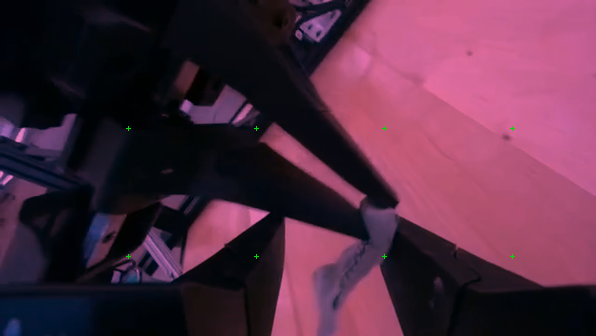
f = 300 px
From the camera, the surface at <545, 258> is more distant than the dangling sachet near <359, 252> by 4.3 centimeters.
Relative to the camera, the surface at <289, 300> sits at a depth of 24.9 centimeters.
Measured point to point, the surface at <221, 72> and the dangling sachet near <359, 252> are 6.4 centimeters apart.
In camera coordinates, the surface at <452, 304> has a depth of 6.1 centimeters.
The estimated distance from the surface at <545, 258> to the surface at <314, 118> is 12.8 centimeters.
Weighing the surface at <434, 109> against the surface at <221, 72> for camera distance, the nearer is the surface at <221, 72>.
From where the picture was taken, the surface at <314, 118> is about 8.5 centimeters away.
